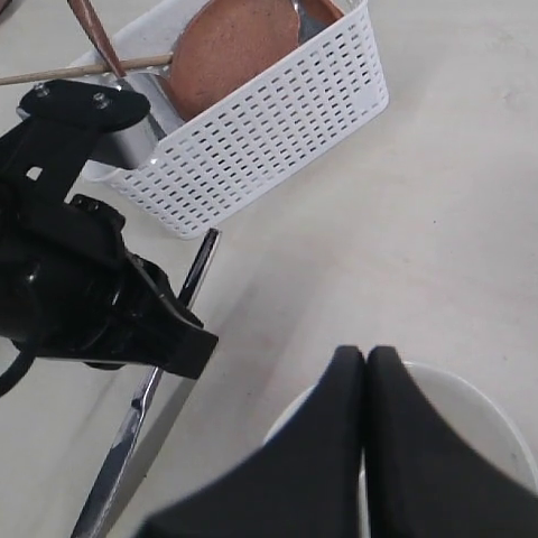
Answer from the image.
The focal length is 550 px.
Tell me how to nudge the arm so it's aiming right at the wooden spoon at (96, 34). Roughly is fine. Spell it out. left: seventeen centimetres and up: eight centimetres
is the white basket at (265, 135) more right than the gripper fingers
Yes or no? no
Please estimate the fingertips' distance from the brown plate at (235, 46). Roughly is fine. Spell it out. thirty-seven centimetres
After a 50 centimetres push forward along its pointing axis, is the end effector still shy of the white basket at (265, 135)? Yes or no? no
